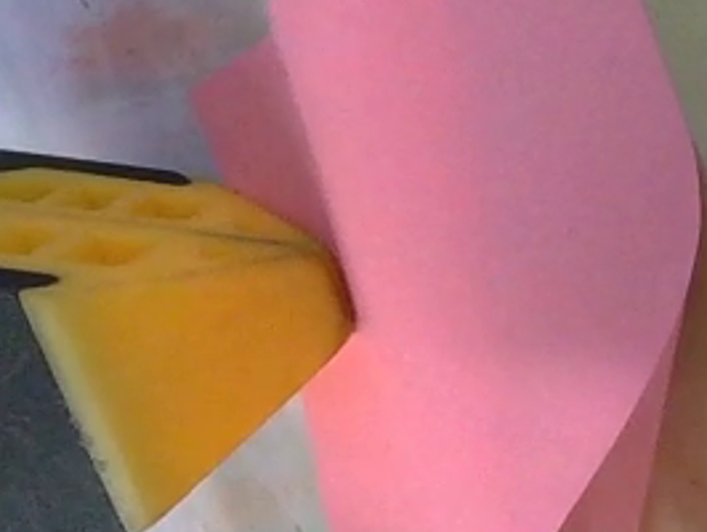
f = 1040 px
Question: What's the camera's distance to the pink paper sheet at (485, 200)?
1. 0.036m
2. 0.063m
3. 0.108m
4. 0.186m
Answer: 3

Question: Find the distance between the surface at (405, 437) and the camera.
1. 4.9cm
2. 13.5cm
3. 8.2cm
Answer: 2

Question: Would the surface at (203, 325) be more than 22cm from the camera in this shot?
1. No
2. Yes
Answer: 1

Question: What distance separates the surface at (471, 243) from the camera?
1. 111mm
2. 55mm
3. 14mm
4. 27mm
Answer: 1

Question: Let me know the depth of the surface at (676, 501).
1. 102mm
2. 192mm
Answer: 1

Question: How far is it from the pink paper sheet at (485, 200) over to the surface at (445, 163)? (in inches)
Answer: 0.3in.

